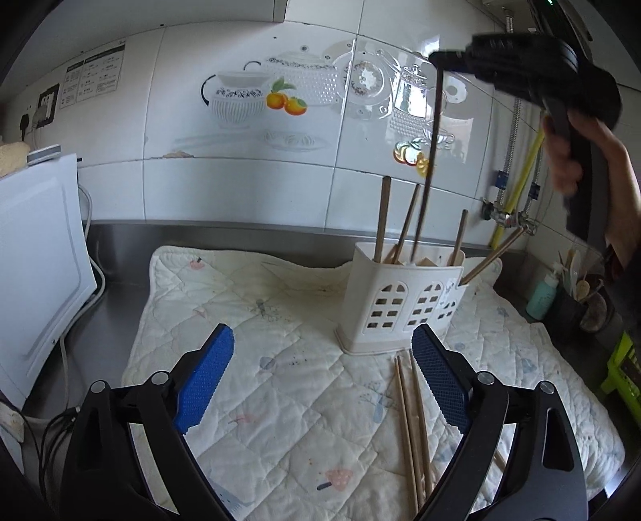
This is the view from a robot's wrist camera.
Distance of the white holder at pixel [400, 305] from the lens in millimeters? 298
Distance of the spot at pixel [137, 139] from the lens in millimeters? 287
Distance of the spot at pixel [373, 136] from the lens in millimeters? 375
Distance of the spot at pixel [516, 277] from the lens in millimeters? 597
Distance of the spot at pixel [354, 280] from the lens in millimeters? 306
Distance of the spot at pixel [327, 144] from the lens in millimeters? 369
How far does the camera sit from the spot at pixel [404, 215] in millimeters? 456
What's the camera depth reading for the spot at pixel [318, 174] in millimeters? 389
